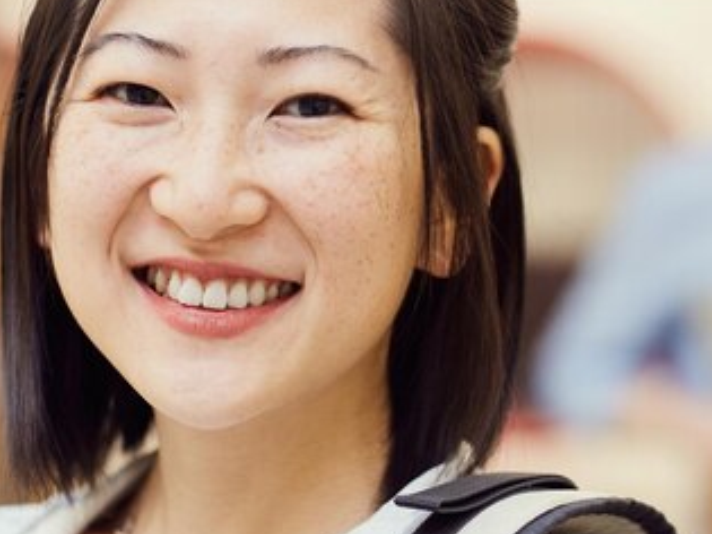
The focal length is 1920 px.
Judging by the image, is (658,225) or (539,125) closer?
(658,225)

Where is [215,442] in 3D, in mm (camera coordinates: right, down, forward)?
(-87, 109, 1212)

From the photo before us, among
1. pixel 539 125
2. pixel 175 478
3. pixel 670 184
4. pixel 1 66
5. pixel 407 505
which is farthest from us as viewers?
pixel 539 125

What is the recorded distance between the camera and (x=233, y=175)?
107 centimetres

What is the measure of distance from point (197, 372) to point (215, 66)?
17 cm

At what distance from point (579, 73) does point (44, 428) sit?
1080cm

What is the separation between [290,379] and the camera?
1102 millimetres

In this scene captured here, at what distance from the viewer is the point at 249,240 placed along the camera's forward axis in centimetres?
109

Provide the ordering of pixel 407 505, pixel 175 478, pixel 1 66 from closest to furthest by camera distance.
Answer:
pixel 407 505 → pixel 175 478 → pixel 1 66

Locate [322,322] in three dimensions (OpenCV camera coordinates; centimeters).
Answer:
(-2, 3, 110)

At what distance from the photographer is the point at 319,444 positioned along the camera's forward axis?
1.21m

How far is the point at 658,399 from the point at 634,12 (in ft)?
30.6

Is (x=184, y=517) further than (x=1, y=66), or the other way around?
(x=1, y=66)

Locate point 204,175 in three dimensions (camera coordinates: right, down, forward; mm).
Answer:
(-84, -51, 1069)

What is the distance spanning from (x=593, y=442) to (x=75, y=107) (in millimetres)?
3203

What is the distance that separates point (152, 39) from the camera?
111cm

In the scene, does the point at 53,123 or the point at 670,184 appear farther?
the point at 670,184

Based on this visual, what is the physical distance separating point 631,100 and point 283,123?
11.0m

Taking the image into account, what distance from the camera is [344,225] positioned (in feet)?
3.57

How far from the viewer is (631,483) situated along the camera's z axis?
4.44 m

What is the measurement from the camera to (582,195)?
40.2ft

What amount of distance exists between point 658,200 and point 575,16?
885 cm

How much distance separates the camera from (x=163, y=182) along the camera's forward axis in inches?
43.3
